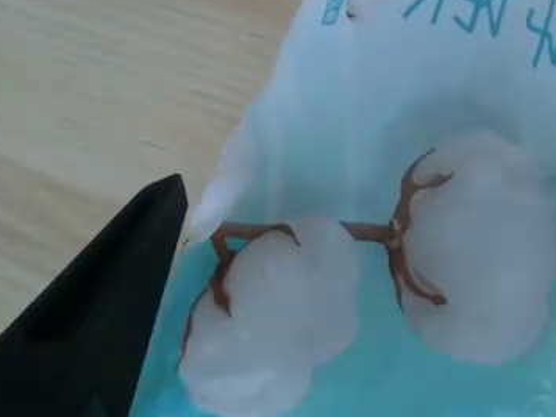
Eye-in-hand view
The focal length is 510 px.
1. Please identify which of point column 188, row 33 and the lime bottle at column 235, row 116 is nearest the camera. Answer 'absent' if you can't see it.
absent
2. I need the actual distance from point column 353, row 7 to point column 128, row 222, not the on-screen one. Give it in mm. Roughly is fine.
77
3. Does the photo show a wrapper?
yes
